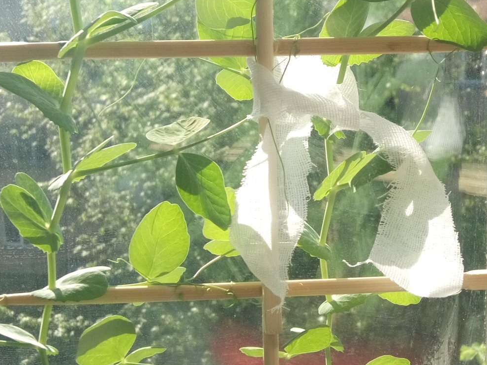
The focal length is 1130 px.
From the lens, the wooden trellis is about 35.7 centimeters away.
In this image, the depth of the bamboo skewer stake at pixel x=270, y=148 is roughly 35.9 centimeters.
